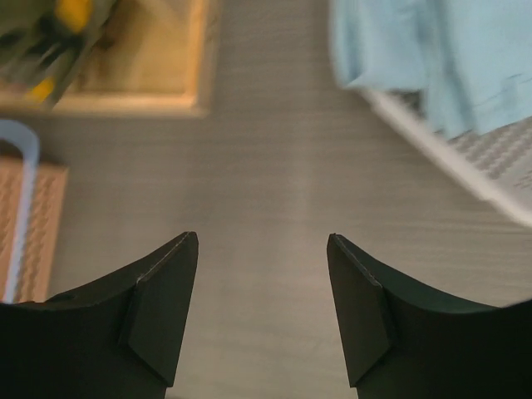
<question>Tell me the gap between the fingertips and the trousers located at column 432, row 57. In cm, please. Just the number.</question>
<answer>32</answer>
